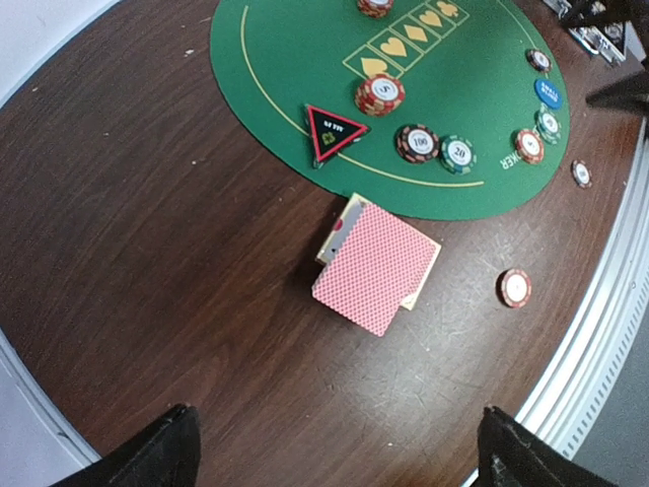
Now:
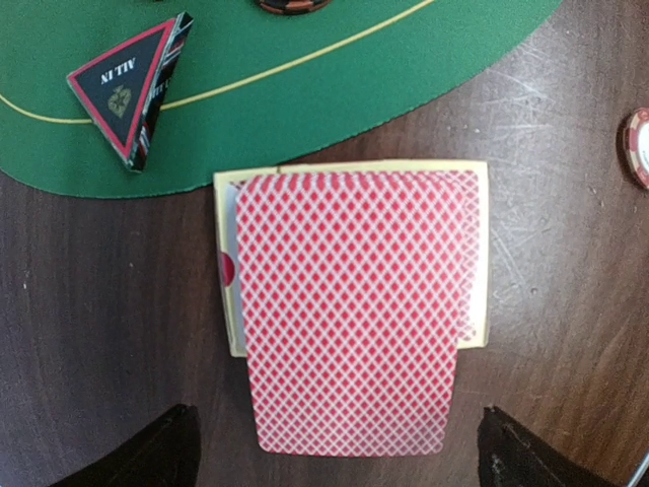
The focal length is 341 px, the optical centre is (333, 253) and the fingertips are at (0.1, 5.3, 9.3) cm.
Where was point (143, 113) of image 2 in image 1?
[335, 151]
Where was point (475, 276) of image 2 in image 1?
[417, 284]
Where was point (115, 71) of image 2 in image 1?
[332, 125]
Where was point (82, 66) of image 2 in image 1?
[318, 109]
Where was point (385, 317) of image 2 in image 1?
[383, 274]
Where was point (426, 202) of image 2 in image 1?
[417, 243]
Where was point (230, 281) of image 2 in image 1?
[337, 230]
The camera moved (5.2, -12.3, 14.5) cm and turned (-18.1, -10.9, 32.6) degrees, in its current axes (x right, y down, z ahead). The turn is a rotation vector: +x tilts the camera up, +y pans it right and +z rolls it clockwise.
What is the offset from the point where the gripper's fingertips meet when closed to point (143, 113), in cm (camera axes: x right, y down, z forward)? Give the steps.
Match in image 1: (335, 151)
Lens distortion: too large to triangulate
Depth by eye ≈ 11.2 cm
Right of the camera ≈ -7.4 cm
Down from the camera ≈ -5.5 cm
From the fingertips = (right, down, depth) - fingertips = (-7.4, -5.5, 11.2) - (0.1, 5.3, 9.3) = (-7.5, -10.8, 1.9) cm
If I closed now, would that point be between the fingertips? no
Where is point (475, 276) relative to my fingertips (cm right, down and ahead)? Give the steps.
Match in image 1: (417, 284)
Lens distortion: small
With the camera's turn undone = (417, 284) rotated by (18.1, 10.9, -32.6) degrees = (464, 102)
Parallax in y = 102 - 276 = -174 px
Pixels from centre = 102 - 253 = -151 px
Depth = (focal length · move down - pixels from centre · move ahead) / parallax = (341 · (-12.3) - (-151) · 14.5) / (-174) = (-4194.3 - (-2189.5)) / (-174) = -2004.8 / (-174) = 11.5 cm
Right of the camera ≈ 5.1 cm
Down from the camera ≈ 0.8 cm
From the fingertips = (right, down, depth) - fingertips = (5.1, 0.8, 11.5) - (0.1, 5.3, 9.3) = (5.0, -4.5, 2.2) cm
If I closed now, would that point be between the fingertips? no
